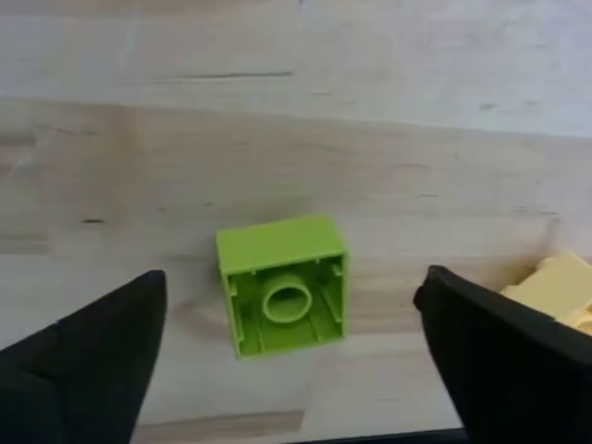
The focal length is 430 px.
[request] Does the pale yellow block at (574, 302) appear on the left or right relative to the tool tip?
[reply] right
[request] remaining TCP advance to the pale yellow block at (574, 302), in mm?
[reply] approximately 18 millimetres
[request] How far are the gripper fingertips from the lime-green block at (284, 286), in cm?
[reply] approximately 0.3 centimetres
